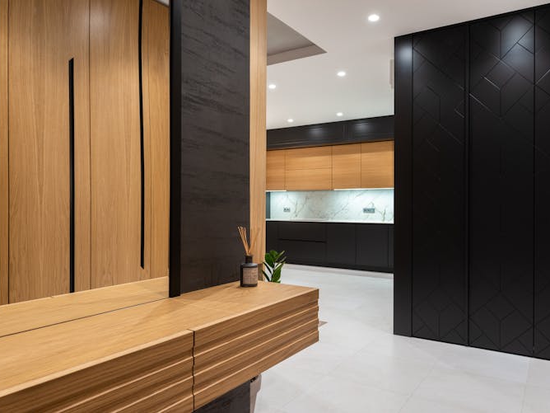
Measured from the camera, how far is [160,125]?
52.5 inches

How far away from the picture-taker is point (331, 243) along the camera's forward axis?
22.5ft

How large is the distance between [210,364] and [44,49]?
90 centimetres

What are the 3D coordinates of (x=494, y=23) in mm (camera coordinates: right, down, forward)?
(1681, -1400, 2956)

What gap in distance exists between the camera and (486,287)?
9.79 ft

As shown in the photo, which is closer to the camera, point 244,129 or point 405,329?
point 244,129

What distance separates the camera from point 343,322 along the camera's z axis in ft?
12.4

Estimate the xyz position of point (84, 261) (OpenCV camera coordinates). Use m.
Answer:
(-0.51, 0.15, 1.07)

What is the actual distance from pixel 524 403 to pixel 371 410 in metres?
0.89

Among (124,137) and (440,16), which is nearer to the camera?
(124,137)

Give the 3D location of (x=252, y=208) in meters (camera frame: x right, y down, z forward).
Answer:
(-0.13, 0.01, 2.23)

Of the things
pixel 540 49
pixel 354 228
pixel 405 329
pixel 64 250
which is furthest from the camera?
pixel 354 228

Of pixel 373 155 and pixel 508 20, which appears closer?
pixel 508 20

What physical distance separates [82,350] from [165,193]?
0.61 m

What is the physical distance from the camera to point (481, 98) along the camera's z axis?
3015 mm

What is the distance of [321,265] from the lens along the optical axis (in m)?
7.07

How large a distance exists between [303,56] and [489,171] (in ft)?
6.64

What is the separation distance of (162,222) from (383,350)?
2.33 metres

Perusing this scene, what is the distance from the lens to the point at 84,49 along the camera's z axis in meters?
1.05

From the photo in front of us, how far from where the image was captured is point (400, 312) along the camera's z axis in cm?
335

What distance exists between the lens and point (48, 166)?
3.10 ft

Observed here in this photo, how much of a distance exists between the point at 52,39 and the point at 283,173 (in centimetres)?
674

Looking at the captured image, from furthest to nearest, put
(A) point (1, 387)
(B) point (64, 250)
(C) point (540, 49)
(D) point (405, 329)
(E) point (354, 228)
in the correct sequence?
(E) point (354, 228) → (D) point (405, 329) → (C) point (540, 49) → (B) point (64, 250) → (A) point (1, 387)
